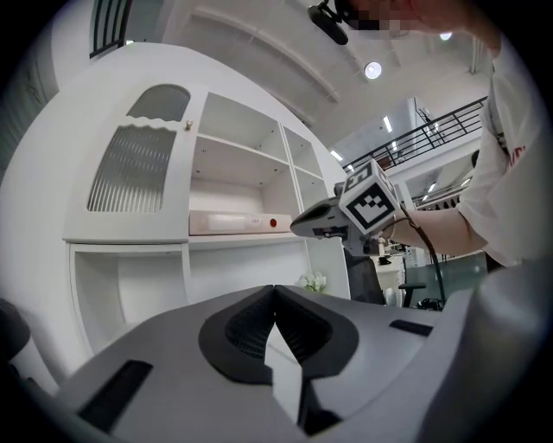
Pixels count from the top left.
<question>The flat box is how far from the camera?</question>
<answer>0.31 metres</answer>
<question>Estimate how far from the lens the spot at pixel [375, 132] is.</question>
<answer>3.81 metres</answer>
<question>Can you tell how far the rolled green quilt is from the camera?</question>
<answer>not in view</answer>
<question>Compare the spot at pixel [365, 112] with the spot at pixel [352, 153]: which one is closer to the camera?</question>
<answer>the spot at pixel [365, 112]</answer>
